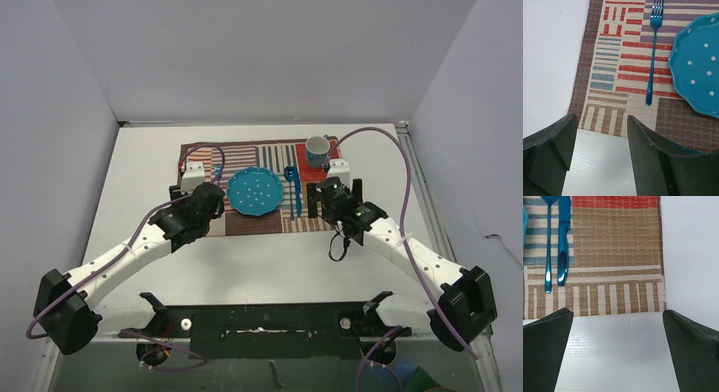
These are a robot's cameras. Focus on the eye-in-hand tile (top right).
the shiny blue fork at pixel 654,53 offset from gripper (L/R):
Right: 10cm.
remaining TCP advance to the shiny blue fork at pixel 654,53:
18cm.
